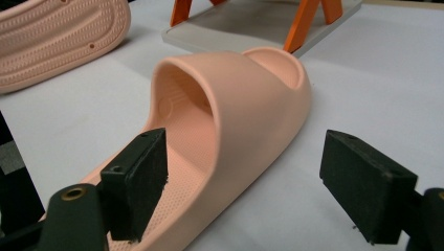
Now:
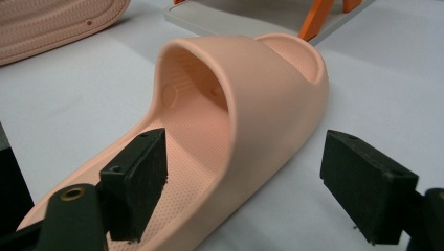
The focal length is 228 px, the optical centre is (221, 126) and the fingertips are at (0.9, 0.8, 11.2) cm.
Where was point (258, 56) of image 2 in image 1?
[240, 68]
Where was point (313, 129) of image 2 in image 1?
[297, 130]
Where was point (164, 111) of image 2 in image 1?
[161, 122]
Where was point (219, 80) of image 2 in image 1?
[204, 90]
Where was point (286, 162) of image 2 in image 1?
[273, 161]
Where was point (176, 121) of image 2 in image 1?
[172, 131]
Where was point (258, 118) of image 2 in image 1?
[241, 122]
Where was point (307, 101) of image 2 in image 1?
[288, 105]
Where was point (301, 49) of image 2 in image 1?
[283, 60]
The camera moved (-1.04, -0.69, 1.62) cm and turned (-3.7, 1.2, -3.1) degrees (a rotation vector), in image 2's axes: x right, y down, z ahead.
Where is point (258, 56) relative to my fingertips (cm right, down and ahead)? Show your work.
Match in image 1: (240, 68)
Lens distortion: small
Without the rotation = (240, 68) rotated by (3.7, -1.2, 3.1) degrees = (239, 53)
Shift in x = 239 − 258 = -19 px
Pixels from centre = 239 − 221 = 18 px
Depth = (focal length × move right − pixels from centre × move ahead) ÷ shift = (228 × (-1.04) − 18 × 1.62) ÷ (-19) = (-237.12 − 29.16) ÷ (-19) = -266.28 ÷ (-19) = 14.0 cm
Right of the camera = (x − centre x) × depth ÷ focal length = (258 − 221) × 14.0 ÷ 228 = 2.3 cm
Down from the camera = (y − centre y) × depth ÷ focal length = (56 − 126) × 14.0 ÷ 228 = -4.3 cm
From the fingertips = (right, down, depth) − fingertips = (2.3, -4.3, 14.0) − (0.9, 0.8, 11.2) = (1.4, -5.1, 2.8) cm
Would the fingertips close on that exact spot? no
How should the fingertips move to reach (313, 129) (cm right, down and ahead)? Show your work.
Match in image 1: (297, 130)
Lens distortion: small
Without the rotation = (297, 130) rotated by (3.7, -1.2, 3.1) degrees = (292, 119)
Shift in x = 292 − 313 = -21 px
Pixels from centre = 292 − 221 = 71 px
Depth = (focal length × move right − pixels from centre × move ahead) ÷ shift = (228 × (-1.04) − 71 × 1.62) ÷ (-21) = (-237.12 − 115.02) ÷ (-21) = -352.14 ÷ (-21) = 16.8 cm
Right of the camera = (x − centre x) × depth ÷ focal length = (313 − 221) × 16.8 ÷ 228 = 6.8 cm
Down from the camera = (y − centre y) × depth ÷ focal length = (129 − 126) × 16.8 ÷ 228 = 0.2 cm
From the fingertips = (right, down, depth) − fingertips = (6.8, 0.2, 16.8) − (0.9, 0.8, 11.2) = (5.9, -0.6, 5.6) cm
Would the fingertips close on that exact spot? no
